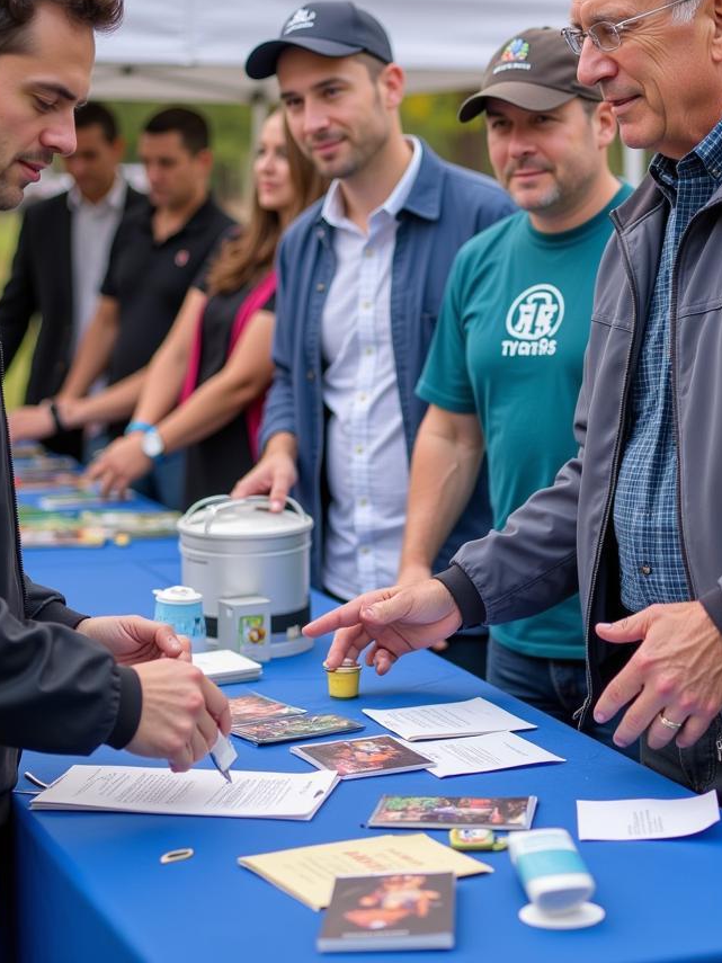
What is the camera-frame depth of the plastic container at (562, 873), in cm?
157.1
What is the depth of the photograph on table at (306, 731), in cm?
230.1
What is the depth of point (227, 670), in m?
2.62
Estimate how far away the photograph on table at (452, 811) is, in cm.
188.8
